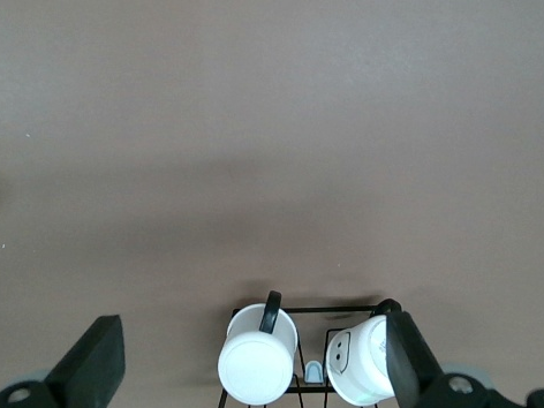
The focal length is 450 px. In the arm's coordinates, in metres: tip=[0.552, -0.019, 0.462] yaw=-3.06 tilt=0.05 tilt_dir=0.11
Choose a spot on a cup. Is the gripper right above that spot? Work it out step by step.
Cup: at (255, 361)
Spot straight below the gripper: (291, 162)
Offset right in the image ≈ -0.042 m
Offset up in the image ≈ -0.215 m
Image right, in the arm's axes = (cos(yaw), sin(yaw)) = (cos(-3.06), sin(-3.06)) = (-0.997, -0.082)
Image up, in the arm's axes = (-sin(yaw), cos(yaw)) = (0.082, -0.997)
Move = offset right * image right + offset up * image up = -0.042 * (-0.997, -0.082) + (-0.215) * (0.082, -0.997) = (0.024, 0.218) m
Target = tip + move = (0.552, -0.019) + (0.024, 0.218) = (0.576, 0.199) m
Distance to move = sqrt(0.024^2 + 0.218^2) = 0.219 m
Lined up (within 0.02 m)? 0.219 >= 0.02, so no
